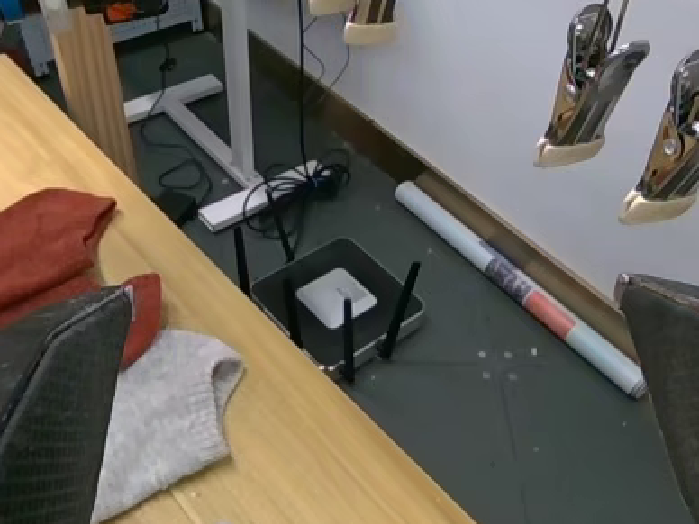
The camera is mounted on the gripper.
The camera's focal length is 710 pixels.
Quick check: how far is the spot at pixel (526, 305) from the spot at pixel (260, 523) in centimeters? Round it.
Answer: 101
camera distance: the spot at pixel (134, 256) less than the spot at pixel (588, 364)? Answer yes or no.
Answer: Yes
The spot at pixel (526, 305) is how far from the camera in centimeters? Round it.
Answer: 127
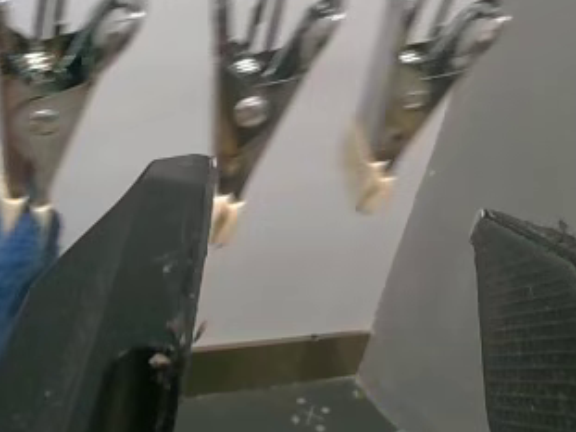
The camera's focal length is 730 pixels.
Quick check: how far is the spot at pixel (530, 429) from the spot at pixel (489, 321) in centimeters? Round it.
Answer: 2
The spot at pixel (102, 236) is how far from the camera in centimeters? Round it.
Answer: 8
